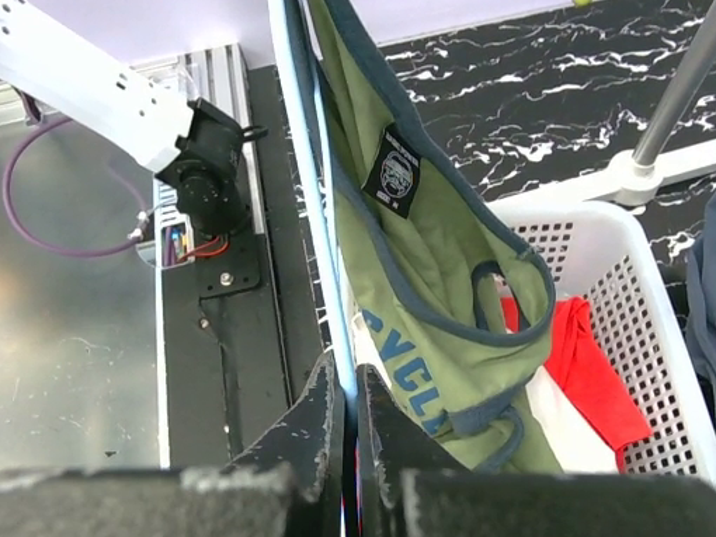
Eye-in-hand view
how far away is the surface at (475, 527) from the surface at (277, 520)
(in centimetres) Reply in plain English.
I get 1.6cm.

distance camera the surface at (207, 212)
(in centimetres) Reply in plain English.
It's 56.5cm away.

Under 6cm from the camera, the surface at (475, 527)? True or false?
True

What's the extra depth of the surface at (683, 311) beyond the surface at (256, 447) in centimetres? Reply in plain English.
I'd say 45.1cm.

